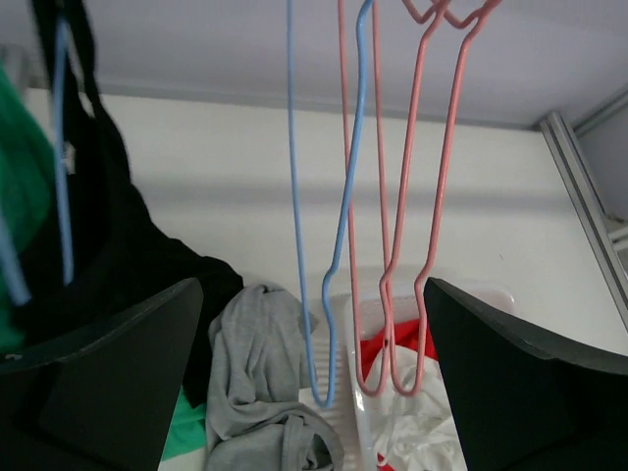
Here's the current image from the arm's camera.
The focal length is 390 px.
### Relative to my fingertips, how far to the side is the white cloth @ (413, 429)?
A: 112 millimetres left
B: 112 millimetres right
B

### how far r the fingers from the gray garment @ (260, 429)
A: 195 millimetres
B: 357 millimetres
B

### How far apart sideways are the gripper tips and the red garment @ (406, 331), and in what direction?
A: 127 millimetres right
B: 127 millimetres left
A

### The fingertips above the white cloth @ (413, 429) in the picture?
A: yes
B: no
A

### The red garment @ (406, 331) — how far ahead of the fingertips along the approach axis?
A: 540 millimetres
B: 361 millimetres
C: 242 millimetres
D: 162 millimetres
D

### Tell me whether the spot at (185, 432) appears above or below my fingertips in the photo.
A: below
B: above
A

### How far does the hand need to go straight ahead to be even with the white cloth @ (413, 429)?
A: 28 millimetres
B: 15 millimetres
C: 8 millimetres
A

